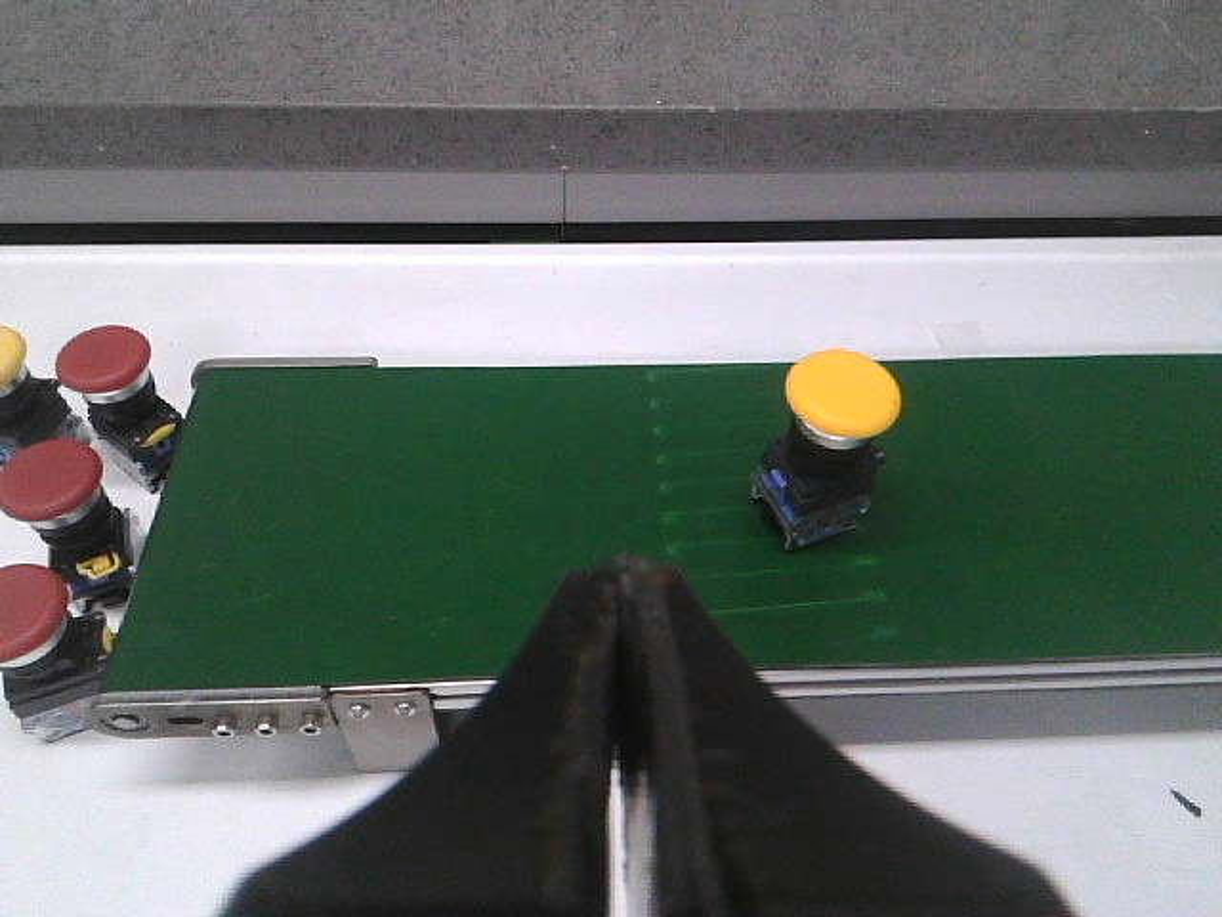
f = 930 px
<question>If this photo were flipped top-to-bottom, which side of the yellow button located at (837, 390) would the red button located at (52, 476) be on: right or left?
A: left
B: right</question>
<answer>A</answer>
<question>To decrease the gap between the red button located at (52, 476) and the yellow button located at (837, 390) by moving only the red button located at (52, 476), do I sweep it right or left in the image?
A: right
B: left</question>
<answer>A</answer>
